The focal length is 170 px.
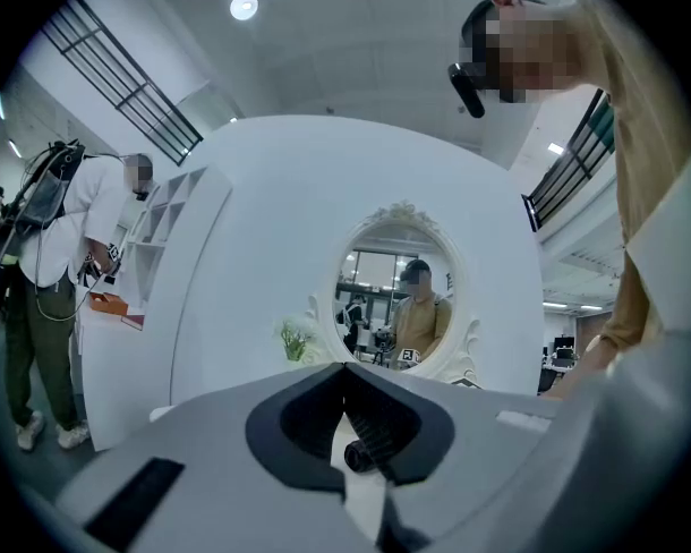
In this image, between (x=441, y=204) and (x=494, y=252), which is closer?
(x=494, y=252)

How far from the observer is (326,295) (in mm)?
660

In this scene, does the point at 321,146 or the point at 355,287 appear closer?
the point at 355,287

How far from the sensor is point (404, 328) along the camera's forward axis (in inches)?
24.22

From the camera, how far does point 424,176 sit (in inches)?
31.56

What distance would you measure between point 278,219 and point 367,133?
3.020 feet

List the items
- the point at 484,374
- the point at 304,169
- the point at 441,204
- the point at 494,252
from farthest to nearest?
the point at 304,169 > the point at 441,204 > the point at 494,252 > the point at 484,374

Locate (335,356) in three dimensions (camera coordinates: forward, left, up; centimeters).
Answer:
(57.6, 3.4, -28.4)

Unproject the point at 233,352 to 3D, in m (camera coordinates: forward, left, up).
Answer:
(0.717, 0.549, -0.379)

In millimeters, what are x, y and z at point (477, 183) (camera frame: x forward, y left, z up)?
(726, -719, 509)

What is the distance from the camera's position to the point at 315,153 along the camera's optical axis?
41.72 inches

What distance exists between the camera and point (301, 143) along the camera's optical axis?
115.3 centimetres

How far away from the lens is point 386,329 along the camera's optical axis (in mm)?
628

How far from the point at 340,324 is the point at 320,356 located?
143mm

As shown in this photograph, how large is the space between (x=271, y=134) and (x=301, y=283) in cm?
169.7

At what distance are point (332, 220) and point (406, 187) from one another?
16.55 inches

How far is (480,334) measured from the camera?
0.518m

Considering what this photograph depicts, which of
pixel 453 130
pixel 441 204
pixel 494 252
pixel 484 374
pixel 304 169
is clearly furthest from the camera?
pixel 453 130

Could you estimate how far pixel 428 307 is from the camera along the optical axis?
0.613 m

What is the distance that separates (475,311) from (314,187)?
1.017m

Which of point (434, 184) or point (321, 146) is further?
point (321, 146)

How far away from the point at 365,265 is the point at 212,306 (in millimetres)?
880

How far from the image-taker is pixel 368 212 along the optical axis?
795mm
